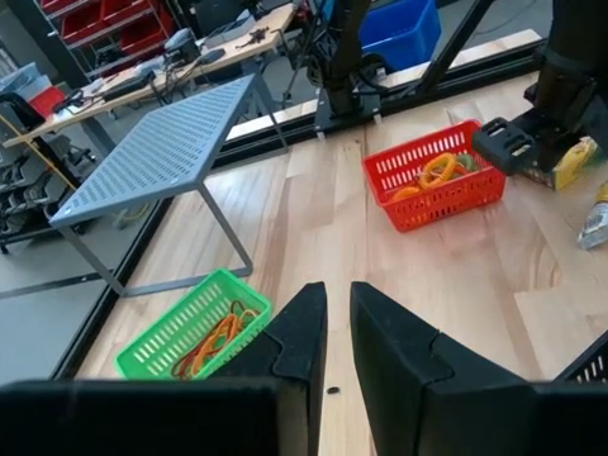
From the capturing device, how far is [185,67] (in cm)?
197.1

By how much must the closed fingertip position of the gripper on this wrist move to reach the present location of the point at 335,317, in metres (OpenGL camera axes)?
(0.023, -0.075, -0.328)

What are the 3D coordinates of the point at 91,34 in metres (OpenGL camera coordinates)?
(-2.124, 1.932, -4.075)

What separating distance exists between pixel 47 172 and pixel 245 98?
263.1 centimetres

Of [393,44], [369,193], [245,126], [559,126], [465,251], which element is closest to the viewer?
[559,126]

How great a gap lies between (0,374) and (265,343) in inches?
100.28

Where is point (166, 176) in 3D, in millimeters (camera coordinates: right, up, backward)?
(-166, 62, -494)

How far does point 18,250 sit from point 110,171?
315.2 centimetres

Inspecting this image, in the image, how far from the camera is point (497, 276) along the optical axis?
0.400 m

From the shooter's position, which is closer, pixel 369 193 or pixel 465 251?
pixel 465 251

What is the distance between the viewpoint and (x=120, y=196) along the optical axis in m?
0.498

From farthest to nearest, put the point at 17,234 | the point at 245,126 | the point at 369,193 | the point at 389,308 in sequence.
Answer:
the point at 17,234 > the point at 245,126 > the point at 369,193 > the point at 389,308

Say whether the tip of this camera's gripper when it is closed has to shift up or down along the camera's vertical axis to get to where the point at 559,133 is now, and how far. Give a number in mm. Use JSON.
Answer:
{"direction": "up", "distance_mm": 104}

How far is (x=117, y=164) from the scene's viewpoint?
1.984 feet

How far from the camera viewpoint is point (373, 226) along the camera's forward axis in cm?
52.5

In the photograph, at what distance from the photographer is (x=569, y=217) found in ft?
1.383

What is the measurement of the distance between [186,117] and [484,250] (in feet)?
1.576

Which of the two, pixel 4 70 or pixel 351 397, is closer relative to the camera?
pixel 351 397

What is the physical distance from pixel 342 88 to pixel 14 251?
131.07 inches

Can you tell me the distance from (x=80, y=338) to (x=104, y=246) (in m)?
2.285

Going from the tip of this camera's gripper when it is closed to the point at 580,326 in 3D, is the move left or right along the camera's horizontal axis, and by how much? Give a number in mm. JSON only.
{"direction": "right", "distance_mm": 218}

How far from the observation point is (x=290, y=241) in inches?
22.29

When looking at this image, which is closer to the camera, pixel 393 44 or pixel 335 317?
pixel 335 317

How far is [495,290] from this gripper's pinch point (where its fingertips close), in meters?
0.330

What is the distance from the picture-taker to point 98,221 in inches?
116.04

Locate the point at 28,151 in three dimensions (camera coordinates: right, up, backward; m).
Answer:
(-1.732, 0.482, -2.552)

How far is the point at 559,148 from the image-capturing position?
0.377 meters
